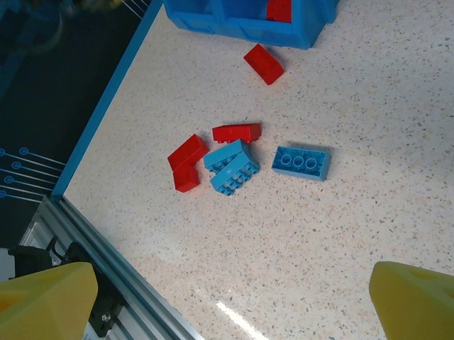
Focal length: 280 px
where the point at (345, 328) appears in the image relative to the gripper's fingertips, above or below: Below
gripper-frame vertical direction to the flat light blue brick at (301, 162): Down
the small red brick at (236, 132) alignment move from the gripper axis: Right by 0.9 centimetres and down by 4.8 centimetres
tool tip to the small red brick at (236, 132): 30.8 centimetres
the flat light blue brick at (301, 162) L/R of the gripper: Right
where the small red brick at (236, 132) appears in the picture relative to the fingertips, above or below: Above
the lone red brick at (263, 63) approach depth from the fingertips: 37.3 centimetres
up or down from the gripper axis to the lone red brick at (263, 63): Up
